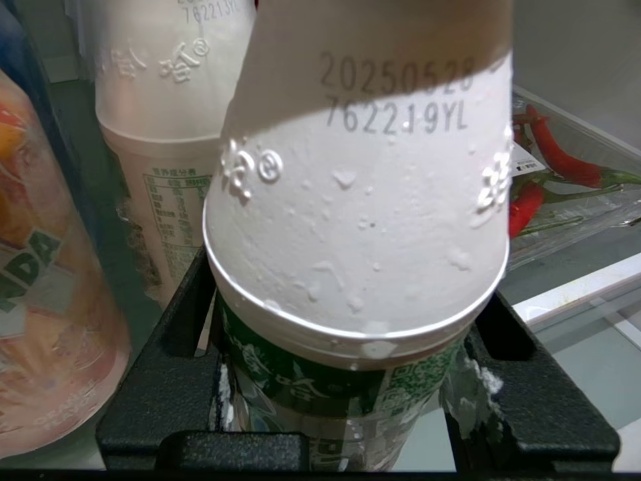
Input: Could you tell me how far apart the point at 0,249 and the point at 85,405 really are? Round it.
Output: 7 centimeters
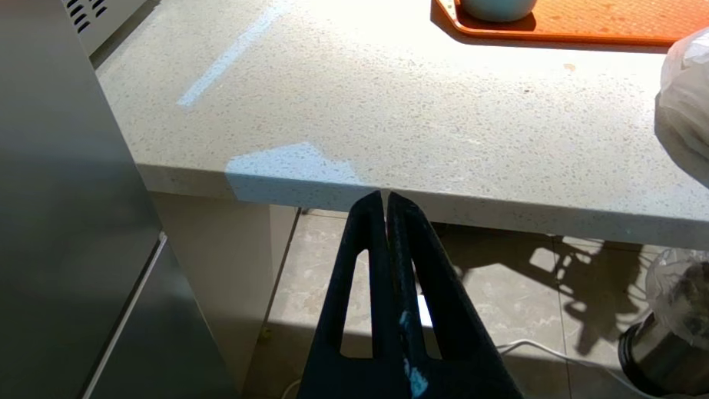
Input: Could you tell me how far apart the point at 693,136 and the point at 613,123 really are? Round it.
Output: 6 centimeters
